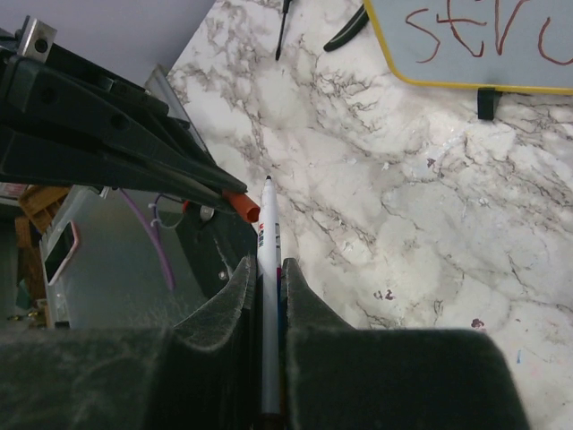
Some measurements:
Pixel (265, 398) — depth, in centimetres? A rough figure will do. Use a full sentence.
Relative to the camera, pixel (265, 398) sits at a depth of 9 centimetres.
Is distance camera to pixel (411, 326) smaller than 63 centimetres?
Yes
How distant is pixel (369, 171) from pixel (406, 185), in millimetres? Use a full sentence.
A string stretched from pixel (406, 185) to pixel (369, 171) would measure 46 millimetres.
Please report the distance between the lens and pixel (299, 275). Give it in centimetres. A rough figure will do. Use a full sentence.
The estimated depth of pixel (299, 275) from the camera is 12 centimetres.
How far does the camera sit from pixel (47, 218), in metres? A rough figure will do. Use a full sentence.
Pixel (47, 218) has a depth from the camera of 2.06 metres.
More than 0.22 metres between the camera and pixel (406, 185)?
Yes
